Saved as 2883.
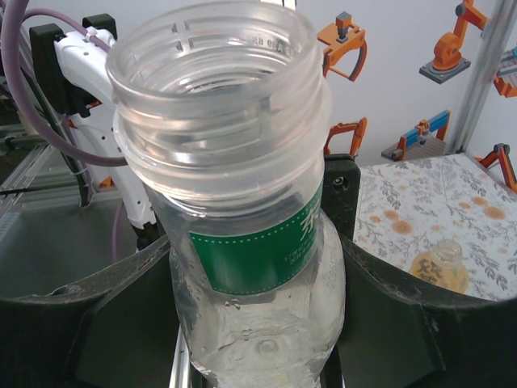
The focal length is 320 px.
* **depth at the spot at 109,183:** 87.4 centimetres
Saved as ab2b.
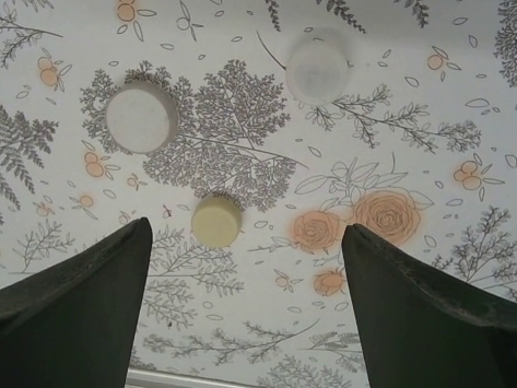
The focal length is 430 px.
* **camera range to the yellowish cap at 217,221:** 25.8 centimetres
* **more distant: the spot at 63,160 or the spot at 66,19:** the spot at 63,160
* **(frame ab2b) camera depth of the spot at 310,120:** 23.6 centimetres
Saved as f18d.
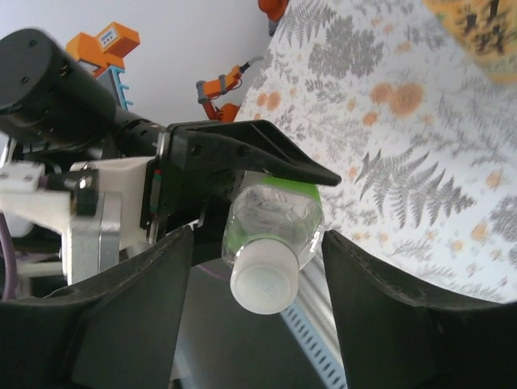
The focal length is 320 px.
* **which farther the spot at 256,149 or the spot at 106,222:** the spot at 256,149
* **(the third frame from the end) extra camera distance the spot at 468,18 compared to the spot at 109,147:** 23.5 centimetres
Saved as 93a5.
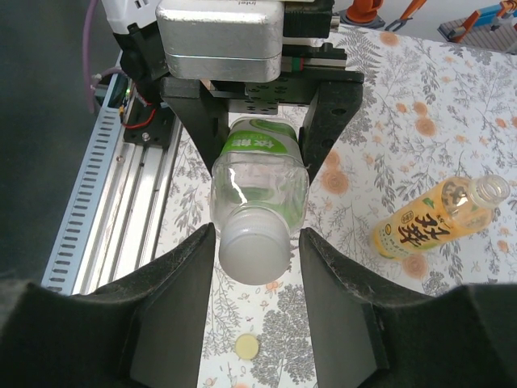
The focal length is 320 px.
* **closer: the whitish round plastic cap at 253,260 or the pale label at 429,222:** the whitish round plastic cap
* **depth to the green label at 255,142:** 19.3 centimetres
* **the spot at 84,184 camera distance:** 45.9 centimetres
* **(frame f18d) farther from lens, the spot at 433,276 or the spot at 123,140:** the spot at 433,276
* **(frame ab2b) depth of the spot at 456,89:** 22.1 centimetres
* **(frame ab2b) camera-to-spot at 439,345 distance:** 7.5 centimetres
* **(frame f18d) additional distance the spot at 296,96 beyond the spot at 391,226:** 17.7 centimetres
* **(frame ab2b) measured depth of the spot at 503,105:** 22.2 centimetres
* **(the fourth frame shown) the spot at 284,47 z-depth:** 15.5 centimetres
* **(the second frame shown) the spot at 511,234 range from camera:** 25.1 centimetres
